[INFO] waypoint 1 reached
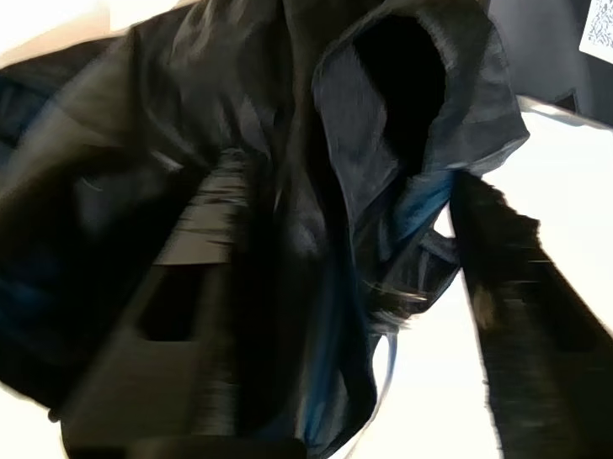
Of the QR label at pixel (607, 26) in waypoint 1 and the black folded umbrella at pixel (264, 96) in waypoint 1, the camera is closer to the black folded umbrella.
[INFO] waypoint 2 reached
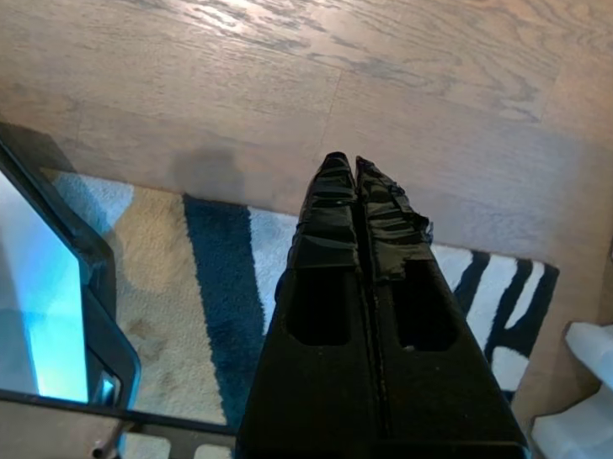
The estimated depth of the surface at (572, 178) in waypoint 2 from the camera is 817 millimeters.
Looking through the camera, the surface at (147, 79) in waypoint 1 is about 136 millimeters away.
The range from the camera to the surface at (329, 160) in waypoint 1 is 120 millimeters.
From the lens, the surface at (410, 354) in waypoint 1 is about 276 millimeters away.
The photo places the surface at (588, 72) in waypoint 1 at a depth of 218 millimeters.
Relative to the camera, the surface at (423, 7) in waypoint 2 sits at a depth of 709 millimeters.
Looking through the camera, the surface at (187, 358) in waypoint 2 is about 813 millimeters away.
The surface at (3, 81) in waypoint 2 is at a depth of 668 millimeters.
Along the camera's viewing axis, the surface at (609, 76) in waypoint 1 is 223 millimeters out.
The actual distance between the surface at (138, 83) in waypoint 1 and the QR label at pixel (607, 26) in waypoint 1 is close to 186 millimeters.
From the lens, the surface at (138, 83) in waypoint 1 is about 136 millimeters away.
